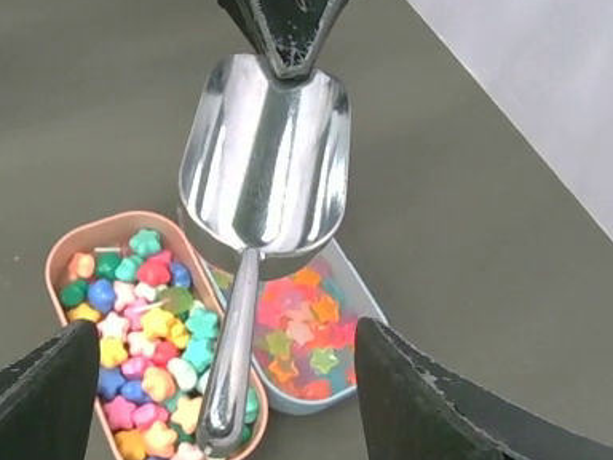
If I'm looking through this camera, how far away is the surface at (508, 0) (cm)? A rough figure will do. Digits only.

61

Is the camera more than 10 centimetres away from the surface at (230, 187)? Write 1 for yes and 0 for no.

1

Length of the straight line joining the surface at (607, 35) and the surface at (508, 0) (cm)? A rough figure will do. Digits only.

10

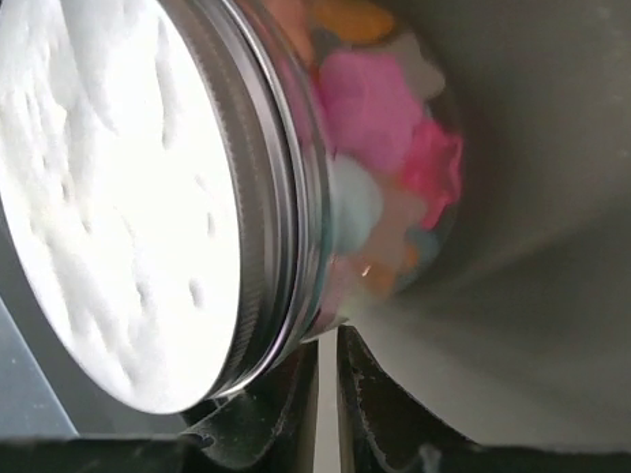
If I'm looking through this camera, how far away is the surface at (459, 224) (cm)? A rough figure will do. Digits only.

13

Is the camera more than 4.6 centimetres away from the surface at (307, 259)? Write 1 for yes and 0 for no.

1

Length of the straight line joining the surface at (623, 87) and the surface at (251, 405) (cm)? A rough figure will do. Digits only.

9

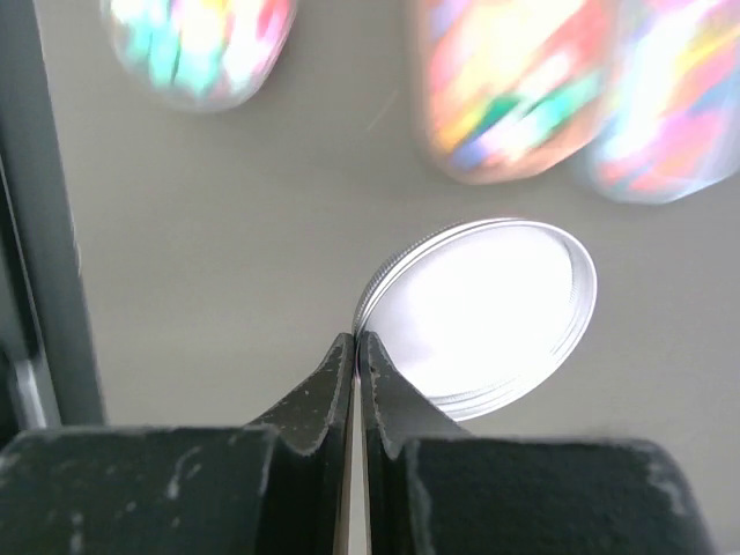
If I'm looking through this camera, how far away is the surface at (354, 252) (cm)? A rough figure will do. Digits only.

34

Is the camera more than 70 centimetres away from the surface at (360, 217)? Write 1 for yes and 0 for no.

0

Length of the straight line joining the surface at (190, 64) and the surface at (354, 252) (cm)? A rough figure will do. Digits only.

16

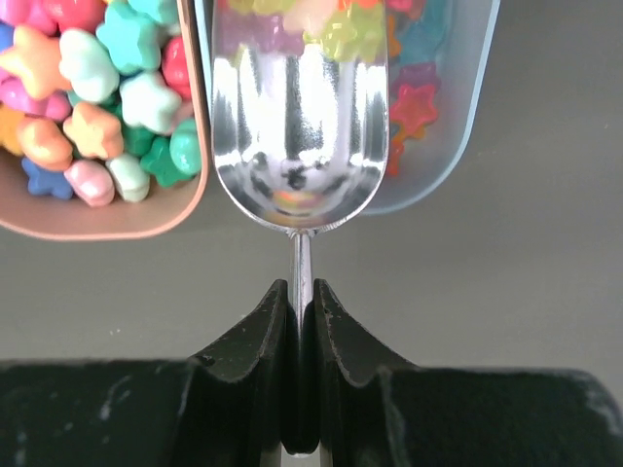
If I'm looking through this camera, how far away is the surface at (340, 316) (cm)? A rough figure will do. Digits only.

11

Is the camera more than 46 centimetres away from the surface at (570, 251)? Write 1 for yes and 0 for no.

0

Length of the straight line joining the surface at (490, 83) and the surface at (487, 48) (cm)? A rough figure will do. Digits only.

6

